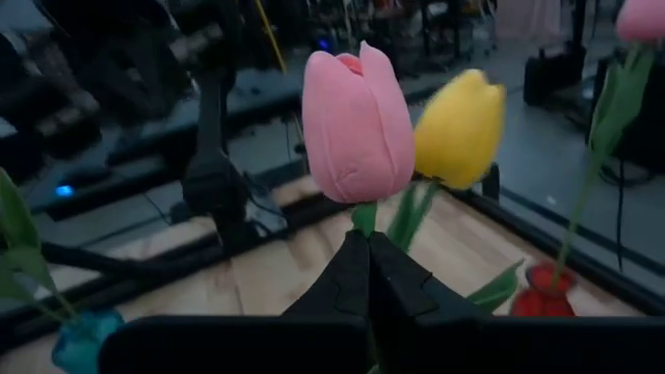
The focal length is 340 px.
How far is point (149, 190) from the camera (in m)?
0.842
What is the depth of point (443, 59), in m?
4.421
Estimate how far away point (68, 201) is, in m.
0.769
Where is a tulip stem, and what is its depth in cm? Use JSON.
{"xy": [364, 216], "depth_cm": 10.3}
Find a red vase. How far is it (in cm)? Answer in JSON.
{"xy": [541, 301], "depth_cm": 29.2}
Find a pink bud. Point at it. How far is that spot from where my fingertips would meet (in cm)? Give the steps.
Where the fingertips would meet: at (368, 246), depth ≈ 10.9 cm
Pink bud: at (358, 133), depth ≈ 9.3 cm
Forward = object depth − fingertip depth = 9.3 − 10.9 = -1.6 cm
Right of the fingertips ≈ -0.4 cm
Down from the fingertips ≈ -3.4 cm
Total distance = √(forward² + right² + down²) = √((-1.6)² + (-0.4)² + (-3.4)²) = 3.8 cm
